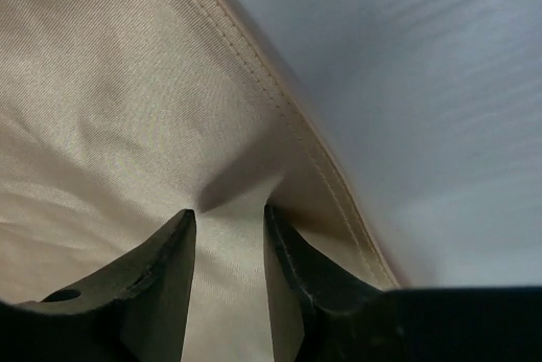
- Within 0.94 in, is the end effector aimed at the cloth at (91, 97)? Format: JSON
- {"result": false}
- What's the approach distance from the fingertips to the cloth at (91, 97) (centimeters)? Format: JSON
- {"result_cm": 1.8}
